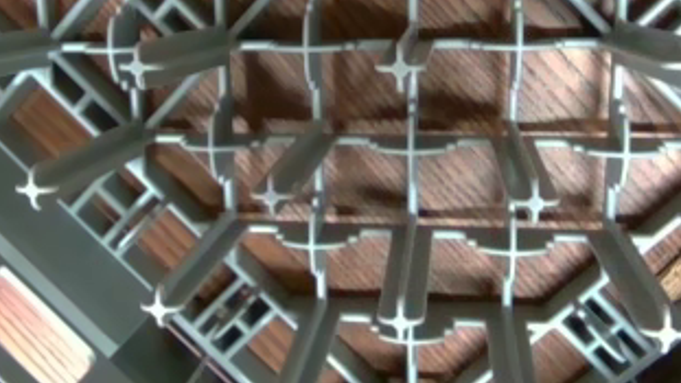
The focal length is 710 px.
3D distance between the spot at [292, 331] and the spot at [202, 230] (centimetres)	5.8
the spot at [292, 331] depth (centimetres)	31.0
line length the spot at [36, 53] to the spot at [647, 222] (centimetres)	24.6
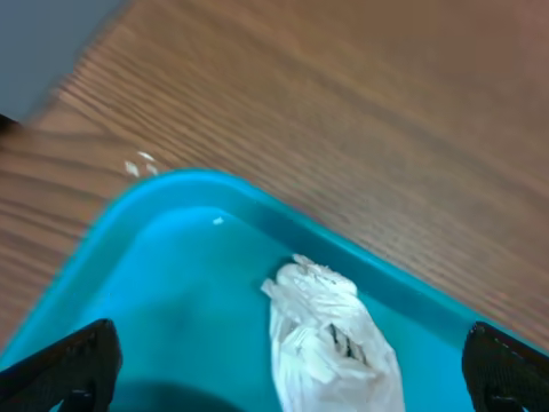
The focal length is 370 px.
3D distance between the spot at [419, 227] and the spot at [109, 119] (centimetres)	17.3
the spot at [453, 314] depth (centimetres)	16.7
line length the spot at [260, 338] to the spot at [493, 250] (centimetres)	12.7
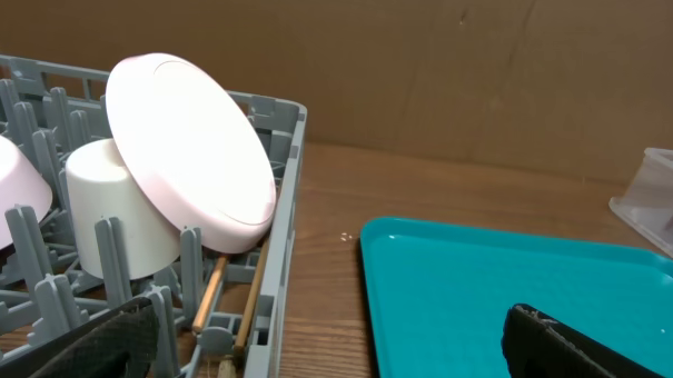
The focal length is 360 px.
3D distance between the spot at [325, 111] and the spot at [248, 27] (centimetres)	17.0
the spot at [90, 30] depth (centimetres)	51.5
line length the spot at [253, 198] to the spot at [90, 30] (centimetres)	42.5
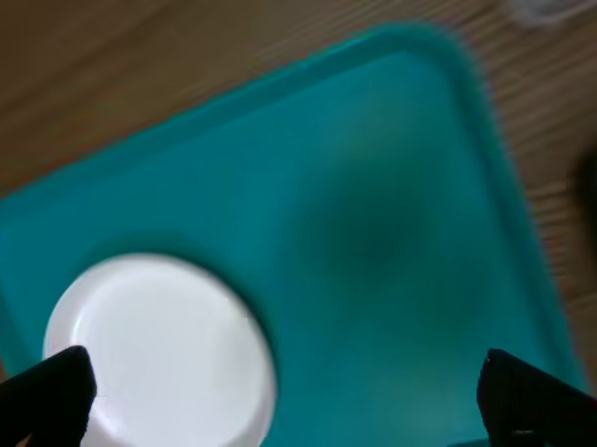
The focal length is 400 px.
3D distance between the spot at [572, 34] and the spot at [243, 118] (centimetres)	21.3
the spot at [243, 118] depth (centimetres)	28.5
line length the spot at [549, 350] to the spot at [582, 349] (centimetres)	2.2
